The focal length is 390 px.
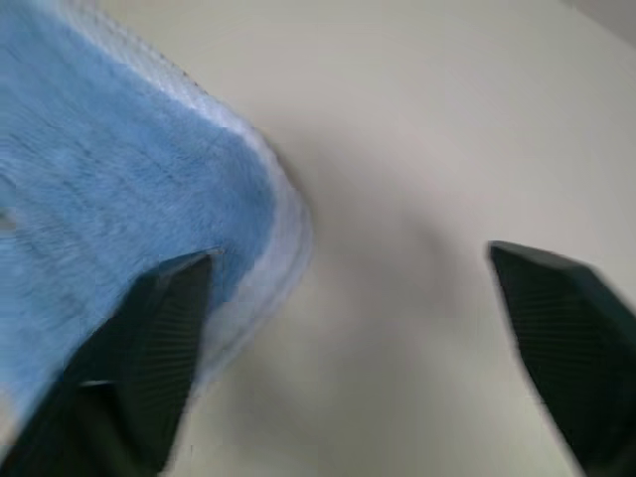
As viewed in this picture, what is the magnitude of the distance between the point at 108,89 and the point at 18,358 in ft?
0.309

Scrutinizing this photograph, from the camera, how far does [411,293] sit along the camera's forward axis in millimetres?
141

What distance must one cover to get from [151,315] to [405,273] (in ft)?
0.331

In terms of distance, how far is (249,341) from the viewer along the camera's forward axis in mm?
118

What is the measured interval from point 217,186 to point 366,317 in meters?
0.066

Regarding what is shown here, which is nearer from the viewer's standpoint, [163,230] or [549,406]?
[549,406]

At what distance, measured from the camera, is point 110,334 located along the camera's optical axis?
62mm

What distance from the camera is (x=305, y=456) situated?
10.0 centimetres

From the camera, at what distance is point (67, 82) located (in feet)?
0.464

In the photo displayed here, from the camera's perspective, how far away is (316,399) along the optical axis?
0.372 ft

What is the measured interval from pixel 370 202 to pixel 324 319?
54 mm

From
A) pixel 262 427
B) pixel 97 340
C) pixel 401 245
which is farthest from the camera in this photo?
pixel 401 245

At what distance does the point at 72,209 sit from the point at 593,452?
139 mm

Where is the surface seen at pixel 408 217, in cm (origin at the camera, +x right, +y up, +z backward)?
(3.9, 0.9, -15.9)

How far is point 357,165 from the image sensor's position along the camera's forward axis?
166mm

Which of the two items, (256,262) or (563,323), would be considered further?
(256,262)

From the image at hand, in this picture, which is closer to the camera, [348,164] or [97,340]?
[97,340]

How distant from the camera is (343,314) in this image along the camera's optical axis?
0.437 ft

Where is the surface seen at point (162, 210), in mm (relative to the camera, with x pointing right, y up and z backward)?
(-45, 9, -118)

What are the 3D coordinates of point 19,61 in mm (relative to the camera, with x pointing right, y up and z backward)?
(-110, 67, -145)

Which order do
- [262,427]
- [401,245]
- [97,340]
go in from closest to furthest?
[97,340] → [262,427] → [401,245]

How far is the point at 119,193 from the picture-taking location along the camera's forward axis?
0.123 m

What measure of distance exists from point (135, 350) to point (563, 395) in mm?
76
